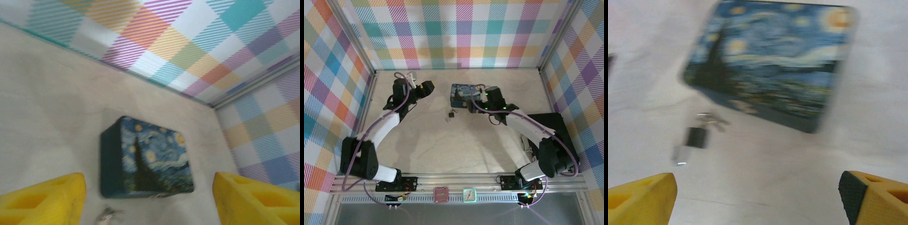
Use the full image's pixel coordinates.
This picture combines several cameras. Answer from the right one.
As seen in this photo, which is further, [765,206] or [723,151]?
[723,151]

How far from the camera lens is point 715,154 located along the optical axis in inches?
10.15

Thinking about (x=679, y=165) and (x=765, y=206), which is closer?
(x=765, y=206)

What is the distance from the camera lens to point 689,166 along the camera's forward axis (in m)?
0.263

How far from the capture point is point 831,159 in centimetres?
21.5

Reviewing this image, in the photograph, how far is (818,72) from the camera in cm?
17.2

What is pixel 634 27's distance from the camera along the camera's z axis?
41.1 centimetres

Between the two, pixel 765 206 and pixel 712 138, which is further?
pixel 712 138

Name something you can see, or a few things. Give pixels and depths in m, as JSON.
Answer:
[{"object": "key", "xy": [713, 121], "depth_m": 0.275}]

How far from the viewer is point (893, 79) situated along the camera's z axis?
0.223 m

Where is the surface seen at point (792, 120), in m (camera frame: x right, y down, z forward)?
(0.038, 0.008, 0.192)

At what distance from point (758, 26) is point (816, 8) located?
6.5 centimetres

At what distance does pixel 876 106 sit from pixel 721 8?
0.230 meters

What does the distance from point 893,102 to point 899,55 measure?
0.208ft

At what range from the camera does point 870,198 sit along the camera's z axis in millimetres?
71

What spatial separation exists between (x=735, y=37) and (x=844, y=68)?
148mm

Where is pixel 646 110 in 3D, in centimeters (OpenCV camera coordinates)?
(-19.1, -0.4, 32.0)

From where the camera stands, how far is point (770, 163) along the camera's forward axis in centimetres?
23.3
